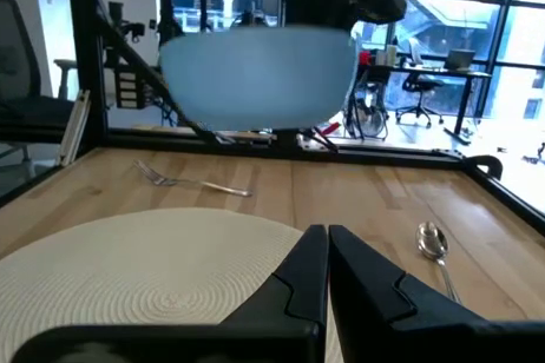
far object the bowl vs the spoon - the spoon
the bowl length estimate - 15 cm
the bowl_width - 7 cm
